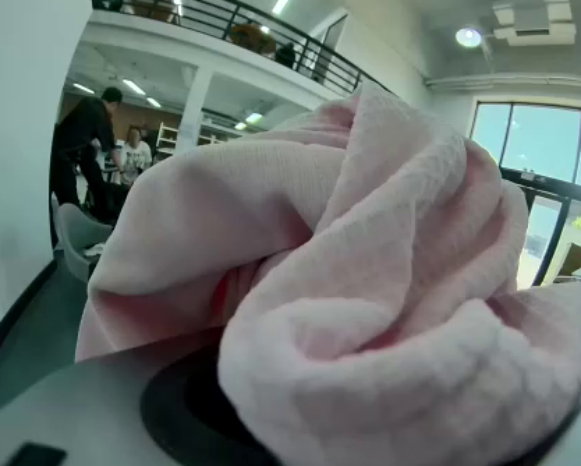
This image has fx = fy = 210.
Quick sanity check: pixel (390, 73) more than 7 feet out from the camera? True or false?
True
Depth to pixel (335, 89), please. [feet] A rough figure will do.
11
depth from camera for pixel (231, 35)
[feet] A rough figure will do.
9
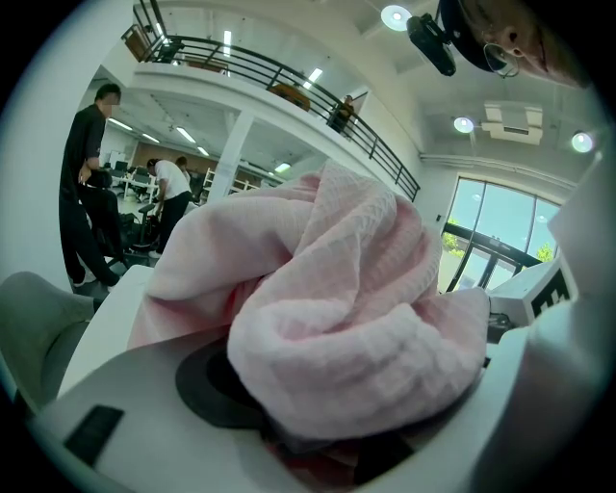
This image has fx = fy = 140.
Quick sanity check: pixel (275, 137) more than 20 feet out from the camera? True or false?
False
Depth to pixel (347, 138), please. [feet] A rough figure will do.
9
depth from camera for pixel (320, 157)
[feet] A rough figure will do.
9
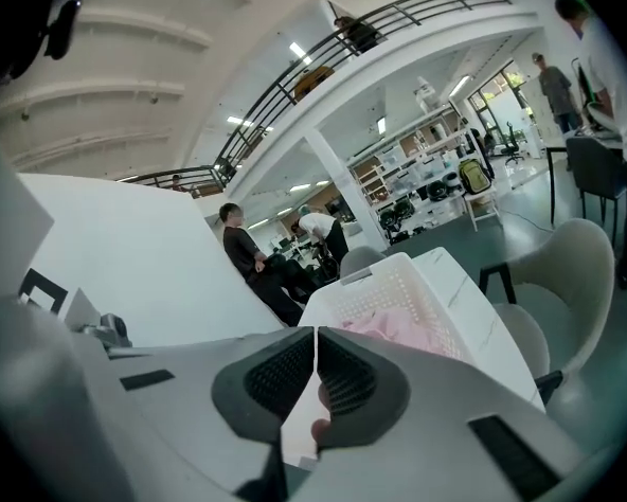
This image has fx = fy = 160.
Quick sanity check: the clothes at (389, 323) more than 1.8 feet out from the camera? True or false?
False
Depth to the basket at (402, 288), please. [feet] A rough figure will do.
1
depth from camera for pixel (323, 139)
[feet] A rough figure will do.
7
